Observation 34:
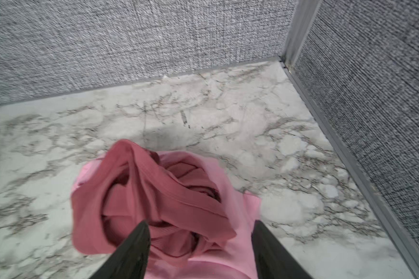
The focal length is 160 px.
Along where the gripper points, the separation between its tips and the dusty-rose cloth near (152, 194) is 7.8 centimetres.
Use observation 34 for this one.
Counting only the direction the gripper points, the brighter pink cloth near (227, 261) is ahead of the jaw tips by 5.0 centimetres.
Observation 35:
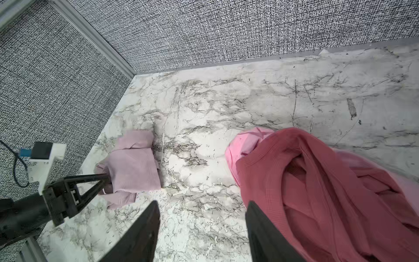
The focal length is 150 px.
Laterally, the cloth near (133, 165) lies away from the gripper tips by 17.8 centimetres left.
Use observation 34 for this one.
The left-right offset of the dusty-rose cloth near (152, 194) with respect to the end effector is 5.5 centimetres left.
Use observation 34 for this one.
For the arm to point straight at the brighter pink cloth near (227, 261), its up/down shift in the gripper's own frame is 12.7 centimetres down.
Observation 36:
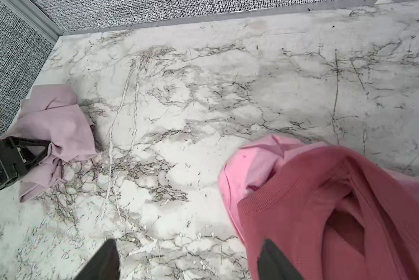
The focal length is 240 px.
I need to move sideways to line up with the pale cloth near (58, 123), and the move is 24.7 centimetres left.
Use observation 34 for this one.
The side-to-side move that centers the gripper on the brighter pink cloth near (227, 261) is 3.2 centimetres right.
